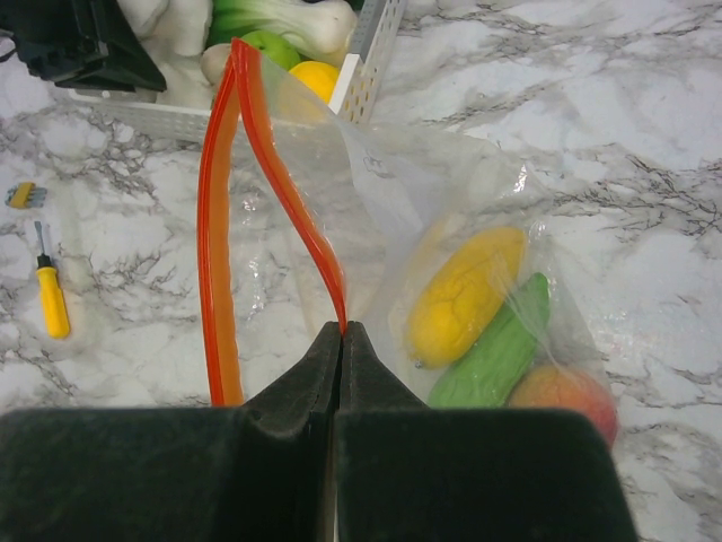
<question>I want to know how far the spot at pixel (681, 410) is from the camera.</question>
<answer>Roughly 0.290 m.</answer>
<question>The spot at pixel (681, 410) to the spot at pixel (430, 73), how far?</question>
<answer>0.333 m or so.</answer>
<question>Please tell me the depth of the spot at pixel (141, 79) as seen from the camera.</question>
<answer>It's about 0.391 m away.</answer>
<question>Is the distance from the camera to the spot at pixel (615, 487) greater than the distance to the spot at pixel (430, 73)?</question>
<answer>Nope.</answer>
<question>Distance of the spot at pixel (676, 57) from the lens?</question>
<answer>Roughly 0.343 m.</answer>
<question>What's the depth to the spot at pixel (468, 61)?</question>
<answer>Its depth is about 0.396 m.</answer>
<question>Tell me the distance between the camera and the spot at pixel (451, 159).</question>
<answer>I'd estimate 0.379 m.</answer>
